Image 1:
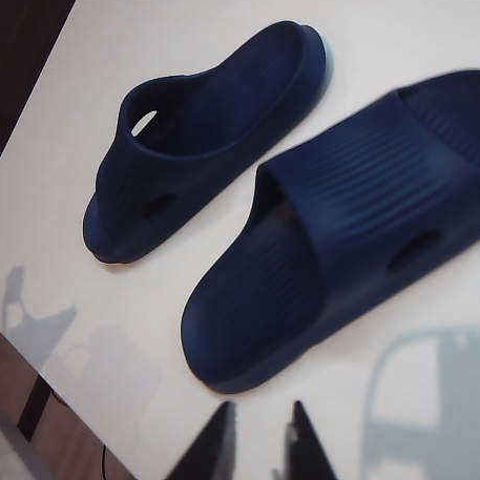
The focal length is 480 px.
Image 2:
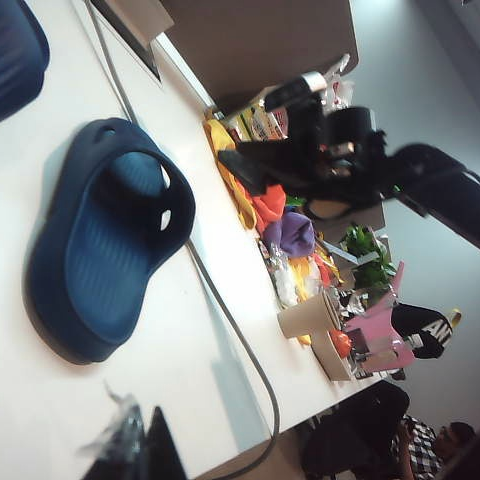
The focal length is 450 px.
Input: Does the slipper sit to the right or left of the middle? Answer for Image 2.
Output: left
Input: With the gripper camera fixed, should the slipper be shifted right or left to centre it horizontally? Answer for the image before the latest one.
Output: left
